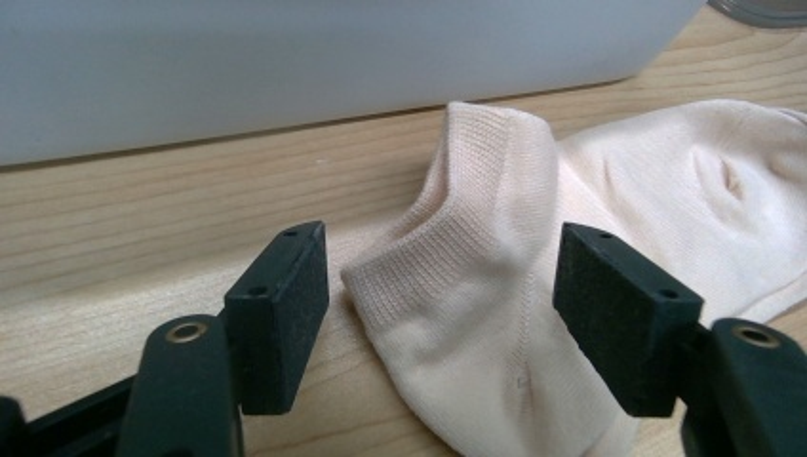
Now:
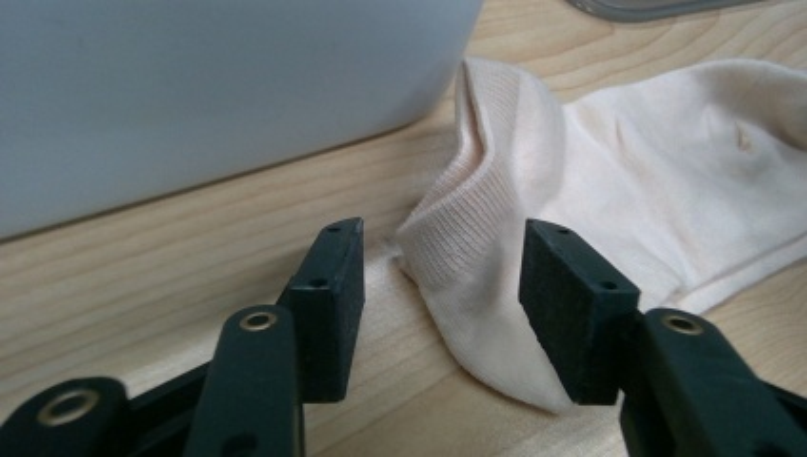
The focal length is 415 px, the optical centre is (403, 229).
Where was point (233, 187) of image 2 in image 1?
[520, 102]
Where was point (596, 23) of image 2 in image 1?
[739, 26]
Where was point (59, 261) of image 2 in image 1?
[432, 129]
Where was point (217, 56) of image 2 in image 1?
out of view
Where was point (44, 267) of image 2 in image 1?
[424, 131]
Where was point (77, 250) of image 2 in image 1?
[439, 124]
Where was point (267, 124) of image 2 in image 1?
[570, 55]
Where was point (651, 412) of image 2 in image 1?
on the gripper
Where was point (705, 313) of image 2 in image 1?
out of view
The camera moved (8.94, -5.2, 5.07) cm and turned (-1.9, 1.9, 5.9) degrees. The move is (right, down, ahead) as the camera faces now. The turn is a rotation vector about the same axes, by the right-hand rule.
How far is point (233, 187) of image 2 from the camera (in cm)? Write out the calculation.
Same point in image 1: (520, 102)
Lens distortion: small
Corrected for the turn = (520, 102) rotated by (1.9, -1.9, -5.9) degrees = (492, 77)
Parallax in x = 492 − 233 = 259 px
Pixels from centre = 492 − 403 = 89 px
Depth = (focal length × move right − pixels from centre × move ahead) / parallax = (415 × 8.94 − 89 × 5.07) / 259 = (3710.1 − 451.23) / 259 = 3258.87 / 259 = 12.6 cm
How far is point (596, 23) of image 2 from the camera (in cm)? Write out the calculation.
Same point in image 1: (739, 26)
Lens distortion: small
Corrected for the turn = (739, 26) rotated by (1.9, -1.9, -5.9) degrees = (700, -19)
Parallax in x = 700 − 596 = 104 px
Pixels from centre = 700 − 403 = 297 px
Depth = (focal length × move right − pixels from centre × move ahead) / parallax = (415 × 8.94 − 297 × 5.07) / 104 = (3710.1 − 1505.79) / 104 = 2204.31 / 104 = 21.2 cm
